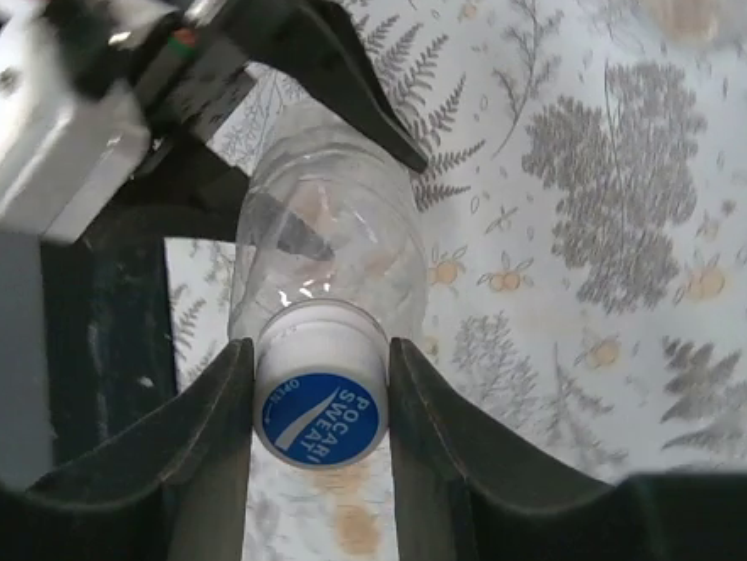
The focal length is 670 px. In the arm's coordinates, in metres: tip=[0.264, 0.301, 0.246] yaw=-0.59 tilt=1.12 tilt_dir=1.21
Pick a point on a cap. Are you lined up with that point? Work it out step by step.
Cap: pixel (320, 353)
Going straight down, the gripper lands at: (324, 354)
Error right in the picture ≈ 0.006 m
Error up in the picture ≈ -0.001 m
Picture right, in the arm's axes = (cos(yaw), sin(yaw)) = (cos(-0.59), sin(-0.59)) = (0.831, -0.556)
Picture up, in the arm's axes = (-sin(yaw), cos(yaw)) = (0.556, 0.831)
Move = error right × picture right + error up × picture up = 0.006 × (0.831, -0.556) + (-0.001) × (0.556, 0.831) = (0.004, -0.004) m
New position = tip + move = (0.264, 0.301) + (0.004, -0.004) = (0.268, 0.297) m
Distance to move = √(0.004² + (-0.004)²) = 0.006 m
Lined up (within 0.02 m)? 0.006 < 0.02, so yes
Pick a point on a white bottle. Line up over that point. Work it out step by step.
White bottle: pixel (327, 277)
Going straight down, the gripper lands at: (324, 354)
Error right in the picture ≈ -0.010 m
Error up in the picture ≈ 0.022 m
Picture right, in the arm's axes = (cos(yaw), sin(yaw)) = (cos(-0.59), sin(-0.59)) = (0.831, -0.556)
Picture up, in the arm's axes = (-sin(yaw), cos(yaw)) = (0.556, 0.831)
Move = error right × picture right + error up × picture up = -0.010 × (0.831, -0.556) + 0.022 × (0.556, 0.831) = (0.004, 0.024) m
New position = tip + move = (0.264, 0.301) + (0.004, 0.024) = (0.268, 0.325) m
Distance to move = √(0.004² + 0.024²) = 0.024 m
Lined up already (within 0.02 m)? 0.024 ≥ 0.02, so no
